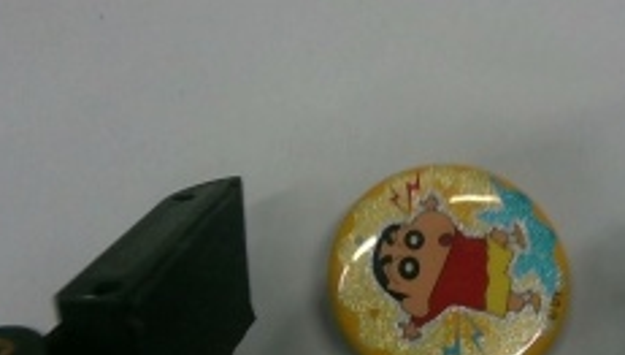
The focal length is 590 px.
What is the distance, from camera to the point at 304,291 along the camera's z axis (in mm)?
118

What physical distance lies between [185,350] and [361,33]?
9.1 centimetres

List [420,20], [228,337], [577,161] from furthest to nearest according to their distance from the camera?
[420,20] → [577,161] → [228,337]

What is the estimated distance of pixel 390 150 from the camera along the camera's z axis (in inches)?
5.04

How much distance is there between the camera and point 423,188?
11.5 centimetres

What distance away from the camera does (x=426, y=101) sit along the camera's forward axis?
0.433ft

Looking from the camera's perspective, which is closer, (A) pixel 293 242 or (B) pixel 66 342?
(B) pixel 66 342

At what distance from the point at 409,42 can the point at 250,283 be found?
2.65 inches

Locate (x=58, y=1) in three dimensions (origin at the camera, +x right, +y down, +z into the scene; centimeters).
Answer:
(-6.6, -4.6, 16.9)

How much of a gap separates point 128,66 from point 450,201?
0.088 m

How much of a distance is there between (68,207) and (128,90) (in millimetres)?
31

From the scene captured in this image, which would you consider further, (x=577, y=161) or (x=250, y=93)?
(x=250, y=93)

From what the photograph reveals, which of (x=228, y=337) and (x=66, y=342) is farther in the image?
(x=228, y=337)

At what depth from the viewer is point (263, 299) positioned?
0.119 m

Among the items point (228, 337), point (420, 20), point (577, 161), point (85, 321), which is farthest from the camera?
point (420, 20)

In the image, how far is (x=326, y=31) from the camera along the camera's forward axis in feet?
0.481

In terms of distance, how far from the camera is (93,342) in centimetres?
7.0

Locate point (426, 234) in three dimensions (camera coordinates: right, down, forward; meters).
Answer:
(0.022, 0.011, 0.111)

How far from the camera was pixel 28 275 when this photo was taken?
0.133 m

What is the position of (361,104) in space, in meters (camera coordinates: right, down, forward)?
(0.011, -0.017, 0.135)

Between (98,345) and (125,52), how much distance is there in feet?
0.335

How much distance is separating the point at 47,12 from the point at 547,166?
0.134 meters

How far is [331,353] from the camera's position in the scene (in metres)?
0.111
